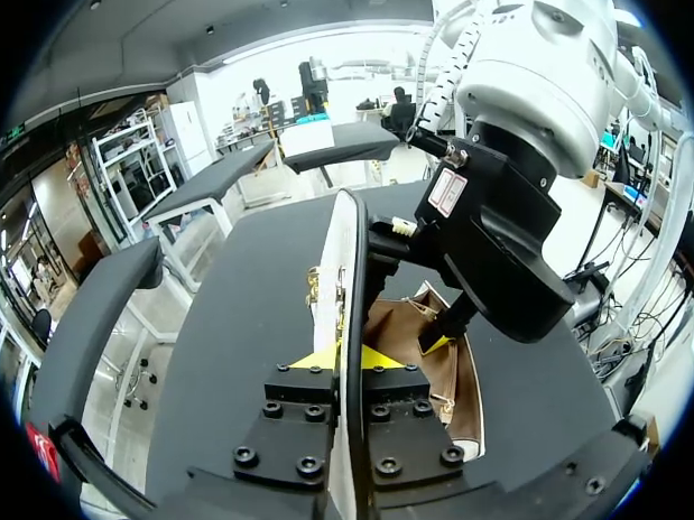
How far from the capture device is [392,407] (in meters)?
0.070

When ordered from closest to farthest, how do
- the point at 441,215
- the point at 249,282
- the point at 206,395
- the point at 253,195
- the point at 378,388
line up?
1. the point at 378,388
2. the point at 441,215
3. the point at 206,395
4. the point at 249,282
5. the point at 253,195

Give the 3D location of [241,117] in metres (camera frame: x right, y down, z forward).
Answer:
(-2.374, -3.233, 4.272)

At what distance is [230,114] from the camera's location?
419.4cm

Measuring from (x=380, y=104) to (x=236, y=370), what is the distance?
523.7cm

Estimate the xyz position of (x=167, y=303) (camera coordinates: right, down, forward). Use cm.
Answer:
(-163.9, 39.3, 169.1)

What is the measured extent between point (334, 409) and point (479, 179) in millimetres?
121

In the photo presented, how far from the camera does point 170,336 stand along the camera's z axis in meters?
1.281

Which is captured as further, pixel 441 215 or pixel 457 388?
pixel 457 388

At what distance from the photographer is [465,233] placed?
4.20 inches

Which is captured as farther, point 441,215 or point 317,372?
point 441,215

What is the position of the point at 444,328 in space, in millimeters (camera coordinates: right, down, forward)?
(91, 64, 203)

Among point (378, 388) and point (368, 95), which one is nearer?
point (378, 388)

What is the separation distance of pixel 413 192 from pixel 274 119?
4.733m

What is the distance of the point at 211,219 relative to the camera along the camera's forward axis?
3.259 m

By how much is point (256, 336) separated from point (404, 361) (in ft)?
0.802

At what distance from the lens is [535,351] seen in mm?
241

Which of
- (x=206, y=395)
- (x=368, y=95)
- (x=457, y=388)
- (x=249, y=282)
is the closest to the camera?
(x=457, y=388)

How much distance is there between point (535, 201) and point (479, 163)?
0.036 meters

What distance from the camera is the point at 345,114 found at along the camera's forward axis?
4.441 metres

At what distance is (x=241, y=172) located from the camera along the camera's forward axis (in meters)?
1.553

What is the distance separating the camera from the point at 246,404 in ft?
0.867

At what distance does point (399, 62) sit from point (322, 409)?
1.591 metres
